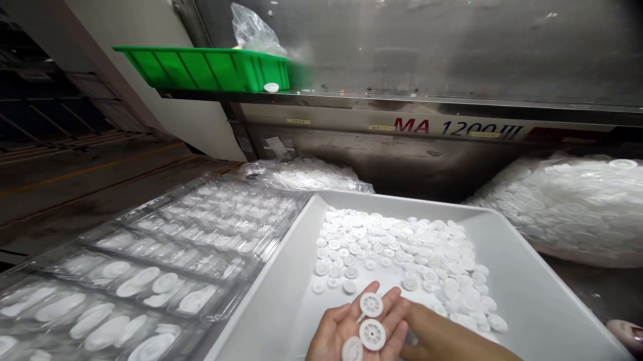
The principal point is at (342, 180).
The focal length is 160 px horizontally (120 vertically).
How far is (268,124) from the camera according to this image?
0.51 m

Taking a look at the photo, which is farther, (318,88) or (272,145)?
(272,145)

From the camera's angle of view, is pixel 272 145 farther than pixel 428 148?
Yes

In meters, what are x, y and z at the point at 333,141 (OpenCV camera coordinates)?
(-0.029, -0.166, 0.519)

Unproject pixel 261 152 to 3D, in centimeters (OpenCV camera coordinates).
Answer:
(-29.7, -13.6, 59.1)

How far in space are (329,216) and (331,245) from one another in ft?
0.34

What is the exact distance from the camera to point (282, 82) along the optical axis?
368 mm

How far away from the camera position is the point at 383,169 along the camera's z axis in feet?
1.97

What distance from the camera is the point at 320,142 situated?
1.743 ft

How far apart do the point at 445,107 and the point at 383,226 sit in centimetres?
45.0

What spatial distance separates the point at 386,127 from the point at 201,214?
547 mm

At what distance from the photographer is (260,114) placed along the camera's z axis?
1.639ft

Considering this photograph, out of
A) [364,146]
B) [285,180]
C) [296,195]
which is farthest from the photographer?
[364,146]

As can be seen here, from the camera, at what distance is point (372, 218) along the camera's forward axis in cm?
45.2

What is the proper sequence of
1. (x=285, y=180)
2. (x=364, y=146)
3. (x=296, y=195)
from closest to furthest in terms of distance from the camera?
(x=296, y=195), (x=285, y=180), (x=364, y=146)

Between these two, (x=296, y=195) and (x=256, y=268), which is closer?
(x=256, y=268)

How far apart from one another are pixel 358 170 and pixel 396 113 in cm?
28.0

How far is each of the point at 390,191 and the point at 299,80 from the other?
59.2 centimetres

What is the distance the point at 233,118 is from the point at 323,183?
0.40 m

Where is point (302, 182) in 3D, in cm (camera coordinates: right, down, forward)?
(-11.1, 0.9, 44.4)

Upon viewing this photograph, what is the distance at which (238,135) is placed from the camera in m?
0.56

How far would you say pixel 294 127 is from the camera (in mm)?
501

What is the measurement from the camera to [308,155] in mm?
537
